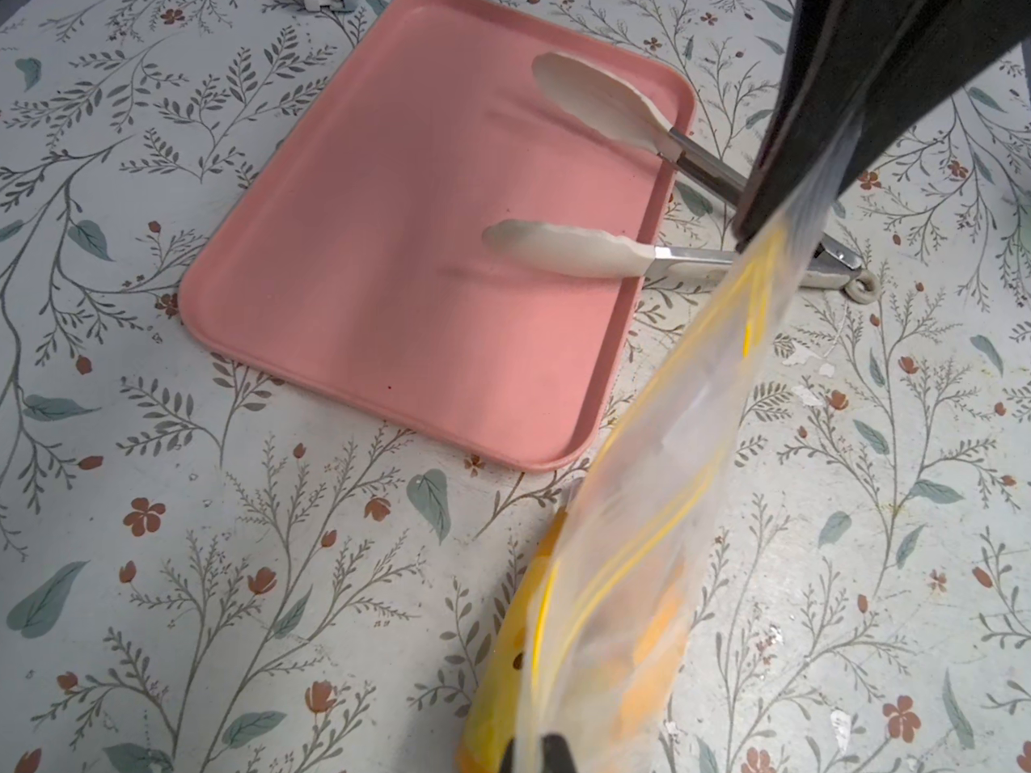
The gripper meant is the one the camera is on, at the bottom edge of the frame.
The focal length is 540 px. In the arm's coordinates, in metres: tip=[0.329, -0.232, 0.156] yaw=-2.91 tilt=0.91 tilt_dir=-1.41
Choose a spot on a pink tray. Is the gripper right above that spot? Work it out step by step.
Pink tray: at (347, 285)
Where the gripper would land: (503, 740)
Error right in the picture ~ -0.089 m
Error up in the picture ~ 0.208 m
Picture right, in the arm's axes = (cos(yaw), sin(yaw)) = (cos(-2.91), sin(-2.91)) = (-0.973, -0.230)
Picture up, in the arm's axes = (-sin(yaw), cos(yaw)) = (0.230, -0.973)
Move = error right * picture right + error up * picture up = -0.089 * (-0.973, -0.230) + 0.208 * (0.230, -0.973) = (0.134, -0.182) m
Target = tip + move = (0.329, -0.232) + (0.134, -0.182) = (0.463, -0.414) m
Distance to move = sqrt(0.134**2 + (-0.182)**2) = 0.226 m
Lined up (within 0.02 m)? 0.226 >= 0.02, so no
